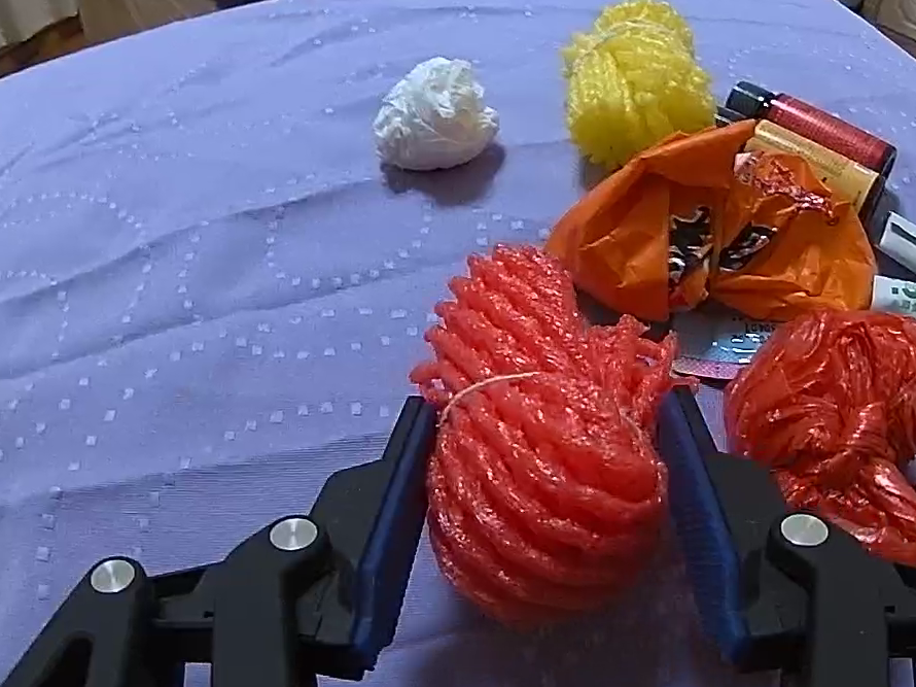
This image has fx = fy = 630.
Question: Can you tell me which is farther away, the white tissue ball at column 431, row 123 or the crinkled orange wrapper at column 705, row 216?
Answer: the white tissue ball

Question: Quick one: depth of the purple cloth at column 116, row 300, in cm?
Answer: 17.8 centimeters

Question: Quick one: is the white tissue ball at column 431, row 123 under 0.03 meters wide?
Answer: no

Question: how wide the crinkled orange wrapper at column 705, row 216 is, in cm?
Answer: 4.5 centimeters

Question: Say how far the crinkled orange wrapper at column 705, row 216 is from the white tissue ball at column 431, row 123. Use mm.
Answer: 97 millimeters

